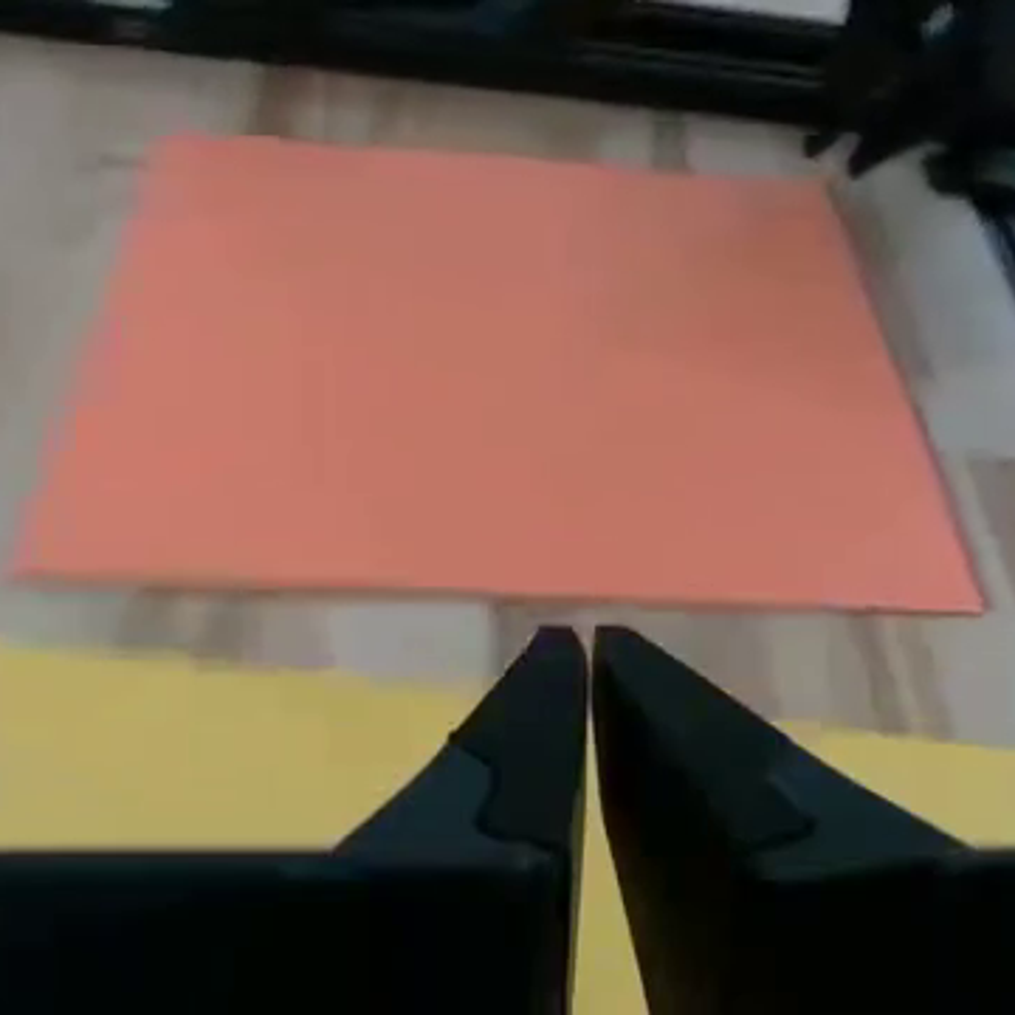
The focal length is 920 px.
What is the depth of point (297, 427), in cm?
31.3
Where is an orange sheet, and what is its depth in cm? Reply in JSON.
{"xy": [489, 376], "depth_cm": 33.7}
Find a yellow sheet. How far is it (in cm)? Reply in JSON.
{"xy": [131, 748], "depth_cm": 24.2}
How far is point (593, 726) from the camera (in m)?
0.092
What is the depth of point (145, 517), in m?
0.284
